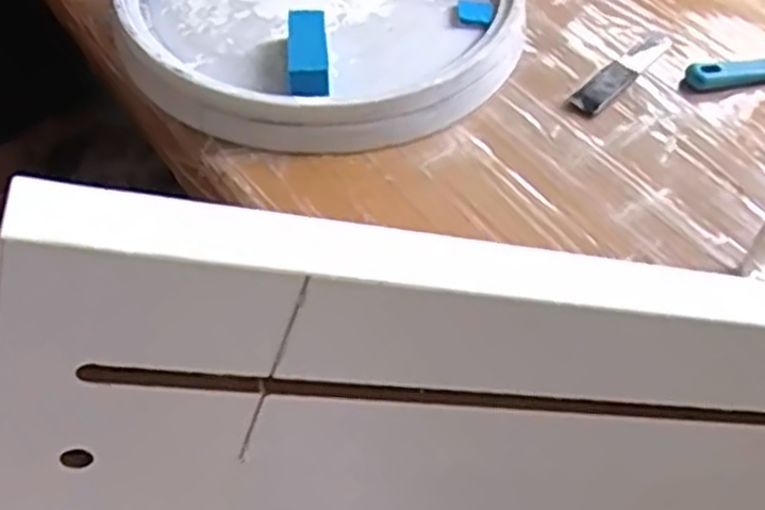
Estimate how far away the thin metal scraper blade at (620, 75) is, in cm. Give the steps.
Opposite edges: (578, 110), (665, 35)
Real size ≈ 8.0 cm
Apparent size = √((665 - 578)² + (110 - 35)²) = 115 px
Focal length ≈ 800 px
Distance from the camera = focal length · real size / apparent size = 800 · 8.0 / 115 = 55.7 cm
